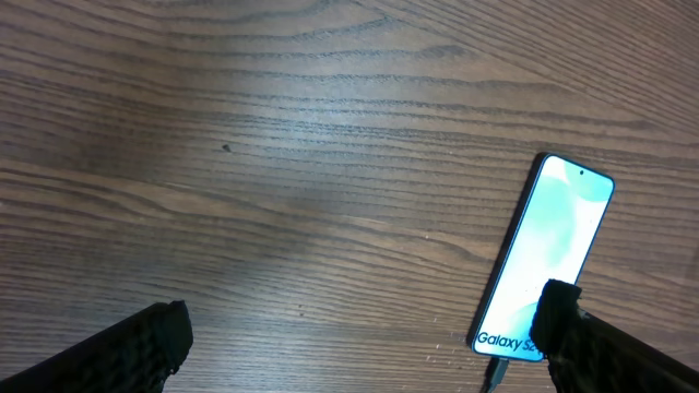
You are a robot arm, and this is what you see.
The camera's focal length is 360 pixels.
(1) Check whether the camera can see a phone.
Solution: Yes
